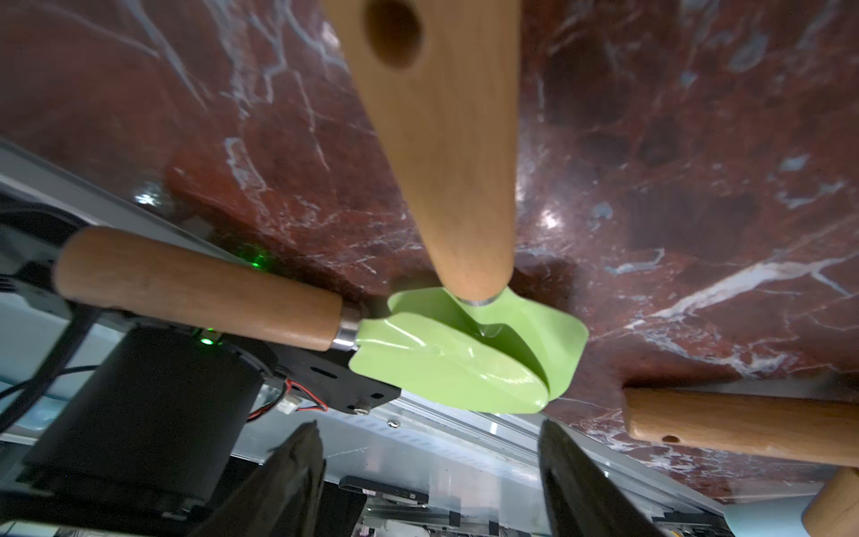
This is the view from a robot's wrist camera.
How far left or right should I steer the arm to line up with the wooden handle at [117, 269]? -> Maybe 0.091 m to the left.
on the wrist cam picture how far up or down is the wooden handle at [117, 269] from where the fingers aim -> Offset is 0.048 m up.
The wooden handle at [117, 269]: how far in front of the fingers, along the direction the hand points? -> About 0.016 m, forward only.
